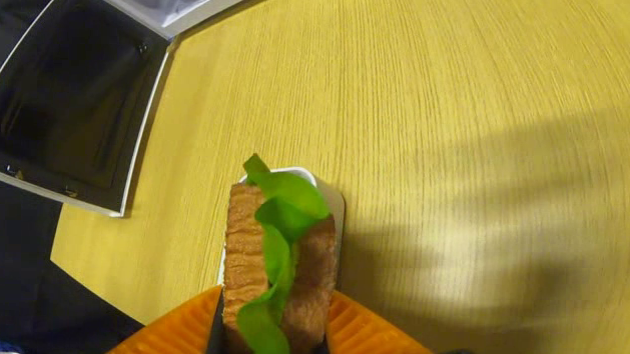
Tell me the distance between the camera and the spot at pixel column 239, row 107. Measure in inches. -> 12.8
Okay, the spot at pixel column 526, row 58 versus the spot at pixel column 419, row 52: which one's closer to the camera? -> spot at pixel column 526, row 58
The spot at pixel column 179, row 289 is how far from the spot at pixel column 430, row 66? Measure in inches. -> 12.8
Estimate the depth separation of the spot at pixel column 62, row 305 relative to the spot at pixel column 179, row 289. Measure in inches. -> 17.9
i need the depth for the spot at pixel column 430, row 66
Measure in inches. -> 9.2
How far are the spot at pixel column 62, row 305 and the spot at pixel column 239, row 107 from each other? Measure in inches. -> 40.4
